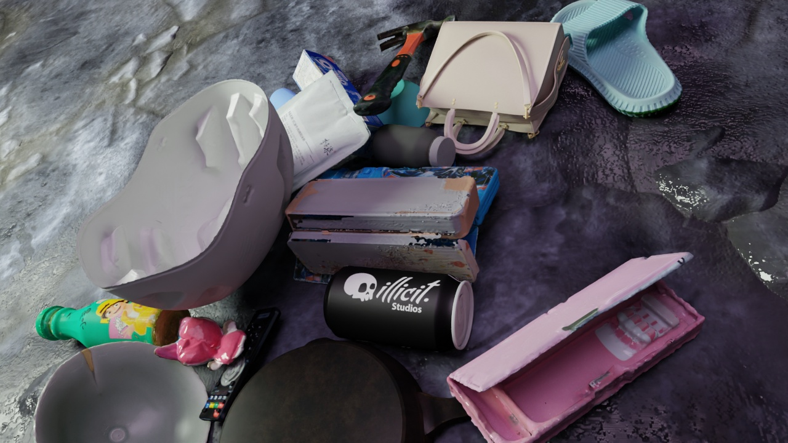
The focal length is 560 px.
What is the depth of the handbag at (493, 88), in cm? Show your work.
Opposite edges: (419, 89), (559, 88)
Physical size across the line of sight ≈ 19.3 cm
Apparent size = √((559 - 419)² + (89 - 88)²) = 140 px
Distance from the camera = focal length × physical size / apparent size = 560 × 19.3 / 140 = 77.2 cm
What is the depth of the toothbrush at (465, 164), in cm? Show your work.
Opposite edges: (456, 154), (481, 223)
Physical size across the line of sight ≈ 9.4 cm
Apparent size = √((481 - 456)² + (223 - 154)²) = 73 px
Distance from the camera = focal length × physical size / apparent size = 560 × 9.4 / 73 = 72.1 cm
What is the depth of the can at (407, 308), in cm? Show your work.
Opposite edges: (323, 302), (473, 316)
Physical size across the line of sight ≈ 15.9 cm
Apparent size = √((473 - 323)² + (316 - 302)²) = 151 px
Distance from the camera = focal length × physical size / apparent size = 560 × 15.9 / 151 = 59.0 cm
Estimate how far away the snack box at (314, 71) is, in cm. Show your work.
Opposite edges: (295, 67), (383, 124)
Physical size across the line of sight ≈ 15.9 cm
Apparent size = √((383 - 295)² + (124 - 67)²) = 105 px
Distance from the camera = focal length × physical size / apparent size = 560 × 15.9 / 105 = 84.8 cm
